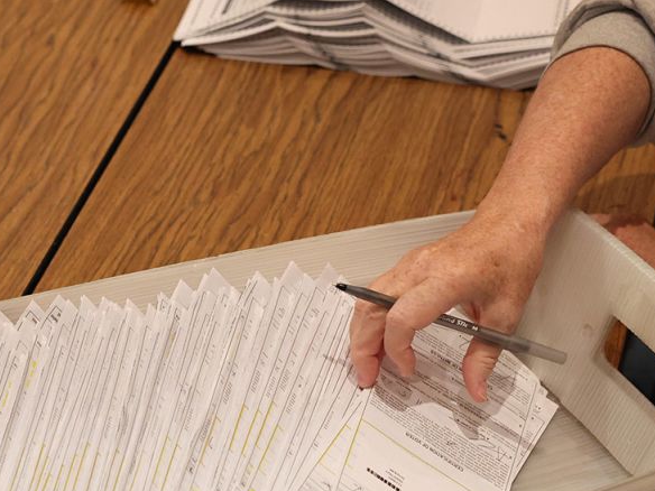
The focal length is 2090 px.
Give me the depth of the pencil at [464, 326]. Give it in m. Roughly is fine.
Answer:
1.2
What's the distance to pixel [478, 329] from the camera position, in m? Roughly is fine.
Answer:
1.2
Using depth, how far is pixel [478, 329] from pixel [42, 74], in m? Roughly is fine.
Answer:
0.5
